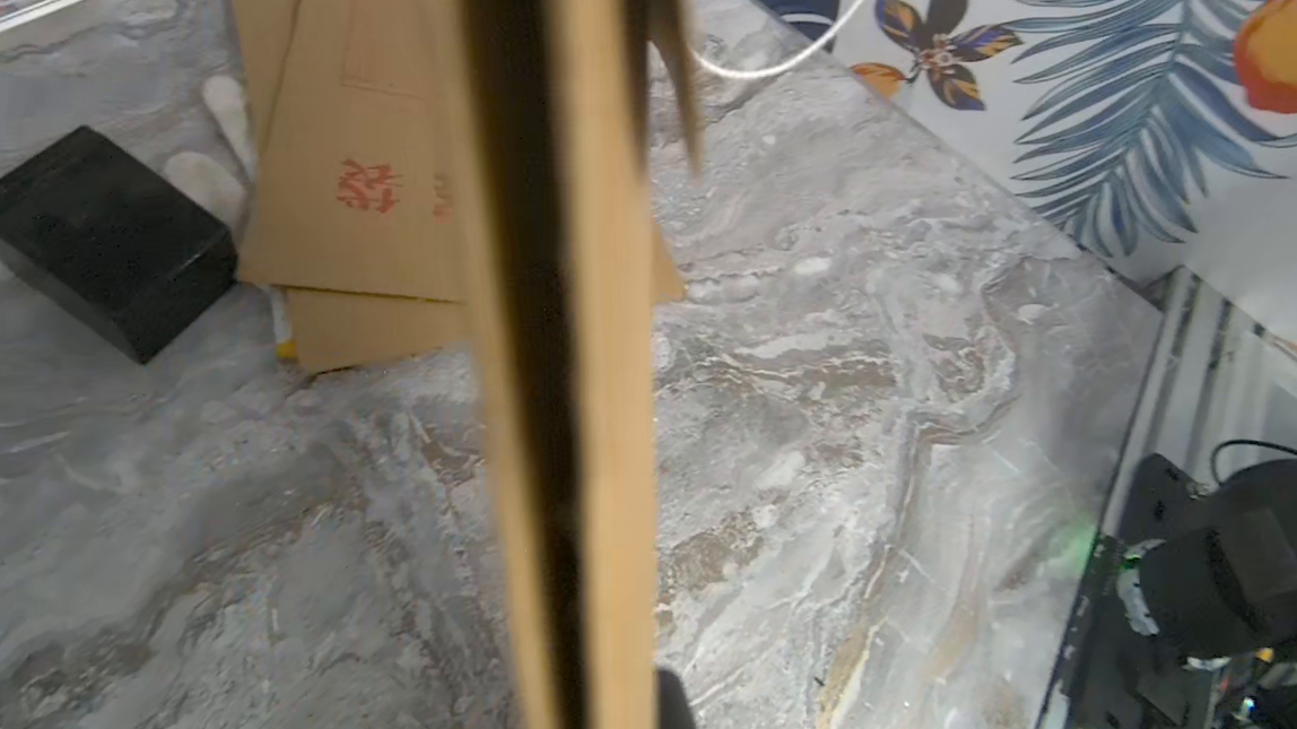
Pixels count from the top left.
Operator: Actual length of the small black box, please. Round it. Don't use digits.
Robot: Five inches.
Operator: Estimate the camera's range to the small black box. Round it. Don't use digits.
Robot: Fifteen inches.
